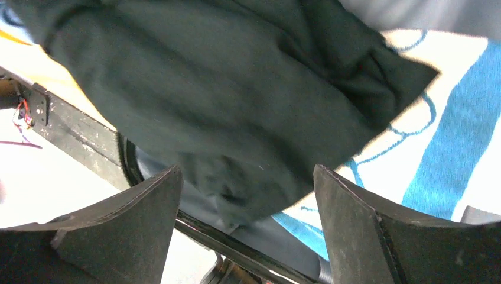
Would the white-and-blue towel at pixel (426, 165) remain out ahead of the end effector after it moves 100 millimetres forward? No
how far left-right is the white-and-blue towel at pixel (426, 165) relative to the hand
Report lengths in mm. right: 175
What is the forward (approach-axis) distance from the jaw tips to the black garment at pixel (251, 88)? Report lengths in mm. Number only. 94
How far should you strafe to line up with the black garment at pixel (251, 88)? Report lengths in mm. right: 9
